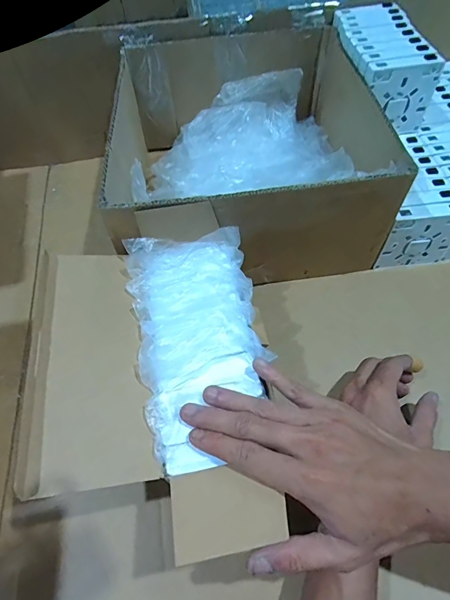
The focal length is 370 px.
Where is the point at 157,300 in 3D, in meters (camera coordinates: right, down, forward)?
(-0.061, 0.000, 0.335)

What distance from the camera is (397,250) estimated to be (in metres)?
0.450

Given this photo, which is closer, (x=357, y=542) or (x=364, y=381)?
(x=357, y=542)

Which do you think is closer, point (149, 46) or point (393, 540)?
point (393, 540)

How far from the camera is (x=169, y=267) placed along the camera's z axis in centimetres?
35.1

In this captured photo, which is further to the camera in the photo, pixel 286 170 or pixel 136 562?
pixel 286 170

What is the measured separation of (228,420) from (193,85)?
500 millimetres

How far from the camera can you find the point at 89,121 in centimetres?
57.7

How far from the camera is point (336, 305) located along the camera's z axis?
46.8 cm

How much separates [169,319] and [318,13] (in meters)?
0.474

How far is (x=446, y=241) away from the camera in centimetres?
44.3

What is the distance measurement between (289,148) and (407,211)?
23.1cm

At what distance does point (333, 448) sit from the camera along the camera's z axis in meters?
0.241

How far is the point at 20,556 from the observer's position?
0.316m

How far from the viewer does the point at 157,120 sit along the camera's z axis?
597 mm

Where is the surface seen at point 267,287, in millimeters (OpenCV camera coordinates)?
(53, -15, 458)

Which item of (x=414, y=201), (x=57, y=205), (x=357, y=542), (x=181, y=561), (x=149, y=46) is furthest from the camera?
(x=57, y=205)

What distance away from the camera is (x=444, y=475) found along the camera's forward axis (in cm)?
23.8

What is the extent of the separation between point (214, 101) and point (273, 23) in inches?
4.99

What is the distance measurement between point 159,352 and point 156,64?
43.7cm

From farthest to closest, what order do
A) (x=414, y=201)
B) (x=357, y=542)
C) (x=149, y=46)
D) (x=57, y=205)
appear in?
1. (x=57, y=205)
2. (x=149, y=46)
3. (x=414, y=201)
4. (x=357, y=542)

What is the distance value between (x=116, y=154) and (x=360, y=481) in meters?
0.378

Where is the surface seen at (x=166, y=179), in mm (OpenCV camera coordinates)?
(-88, -181, 554)
